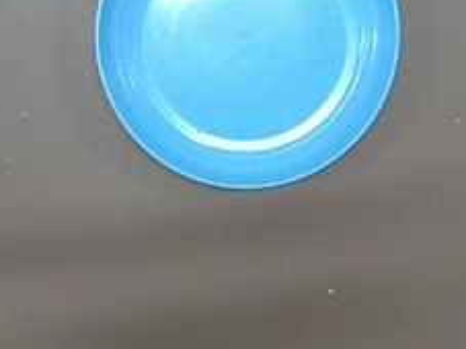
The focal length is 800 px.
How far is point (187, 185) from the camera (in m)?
0.560
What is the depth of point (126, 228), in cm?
56.5
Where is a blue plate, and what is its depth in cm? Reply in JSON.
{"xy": [247, 40], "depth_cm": 53.4}
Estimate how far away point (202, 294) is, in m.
0.574
